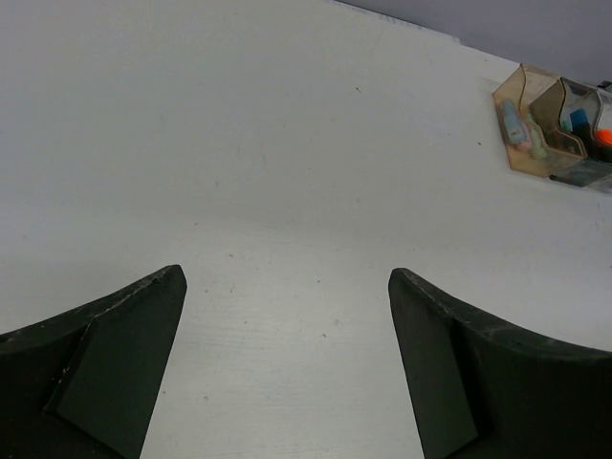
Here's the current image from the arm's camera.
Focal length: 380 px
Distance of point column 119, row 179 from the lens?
36.7 centimeters
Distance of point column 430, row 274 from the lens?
44.4 centimeters
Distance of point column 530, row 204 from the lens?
55.0 centimeters
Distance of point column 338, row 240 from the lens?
42.1 centimeters
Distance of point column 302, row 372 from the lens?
35.3 centimeters
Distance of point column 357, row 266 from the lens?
41.6 centimeters
